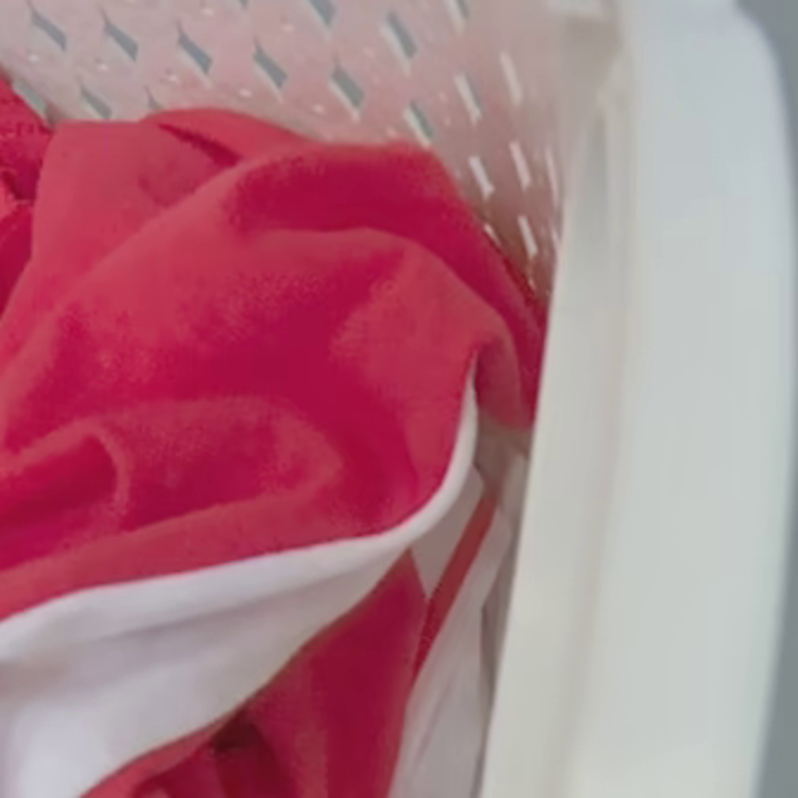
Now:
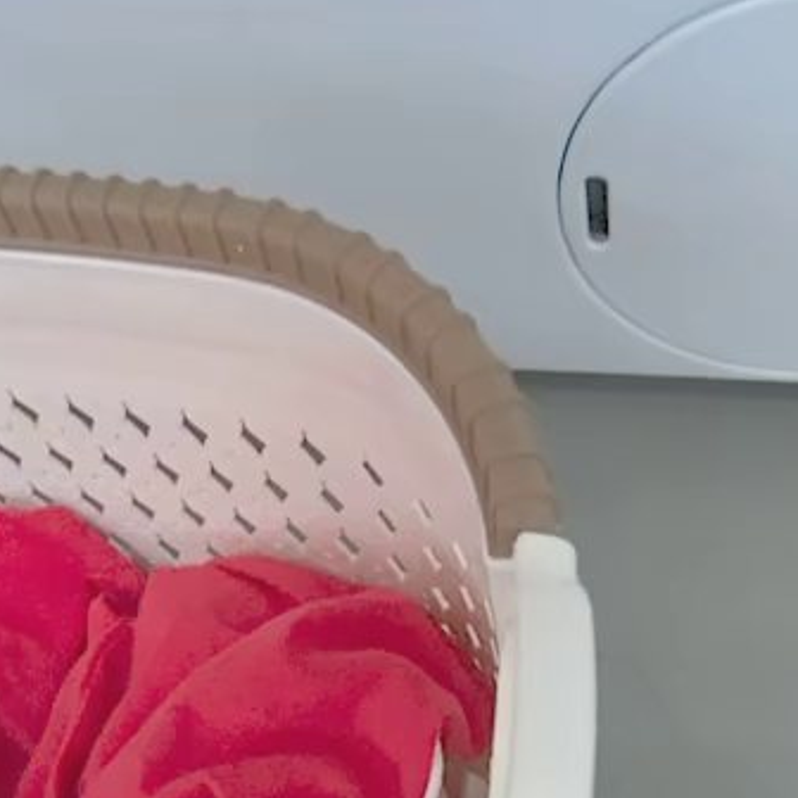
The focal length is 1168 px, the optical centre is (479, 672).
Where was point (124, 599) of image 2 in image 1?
[24, 173]
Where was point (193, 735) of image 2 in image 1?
[81, 365]
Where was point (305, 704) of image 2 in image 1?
[264, 310]
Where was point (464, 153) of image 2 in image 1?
out of view
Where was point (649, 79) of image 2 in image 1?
out of view
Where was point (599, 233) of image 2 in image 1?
out of view
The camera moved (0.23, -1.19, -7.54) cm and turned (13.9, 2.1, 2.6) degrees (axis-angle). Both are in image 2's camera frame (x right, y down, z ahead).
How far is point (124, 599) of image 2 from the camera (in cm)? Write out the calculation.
Same point in image 1: (24, 173)
Lens distortion: small
Corrected for the turn = (24, 173) rotated by (-13.9, -2.1, -2.6) degrees = (-9, 498)
Parallax in x = -9 − 124 = -133 px
Pixels from centre = -9 − 479 = -488 px
Depth = (focal length × move right − pixels from centre × move ahead) ÷ parallax = (1168 × 0.23 − (-488) × (-7.54)) ÷ (-133) = (268.64 − 3679.52) ÷ (-133) = -3410.88 ÷ (-133) = 25.6 cm
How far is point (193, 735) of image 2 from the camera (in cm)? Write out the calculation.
Same point in image 1: (81, 365)
Lens distortion: small
Corrected for the turn = (81, 365) rotated by (-13.9, -2.1, -2.6) degrees = (39, 672)
Parallax in x = 39 − 193 = -154 px
Pixels from centre = 39 − 479 = -440 px
Depth = (focal length × move right − pixels from centre × move ahead) ÷ parallax = (1168 × 0.23 − (-440) × (-7.54)) ÷ (-154) = (268.64 − 3317.6) ÷ (-154) = -3048.96 ÷ (-154) = 19.8 cm
